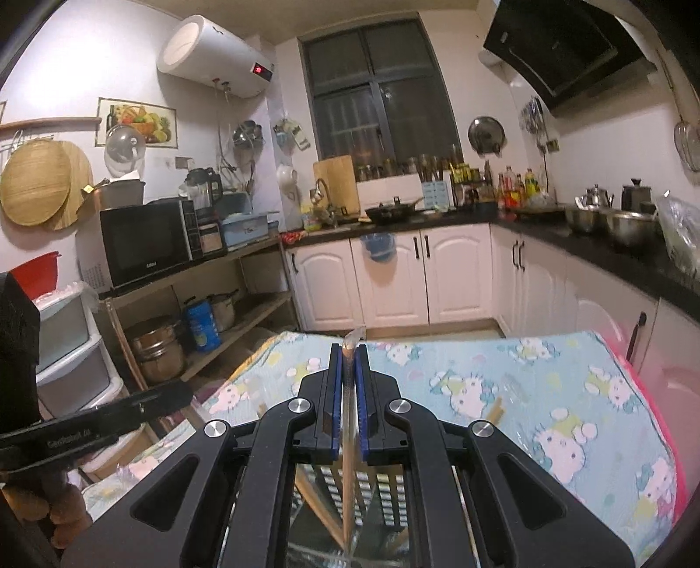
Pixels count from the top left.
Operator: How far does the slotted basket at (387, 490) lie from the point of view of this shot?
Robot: Somewhere near 0.16m.
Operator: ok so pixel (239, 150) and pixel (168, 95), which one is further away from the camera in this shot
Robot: I'd go with pixel (239, 150).
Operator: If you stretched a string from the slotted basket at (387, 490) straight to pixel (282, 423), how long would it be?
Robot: It's about 0.16m.
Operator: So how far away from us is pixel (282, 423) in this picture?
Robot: Estimated at 0.07m.
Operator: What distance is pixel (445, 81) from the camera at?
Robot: Depth: 1.54m.
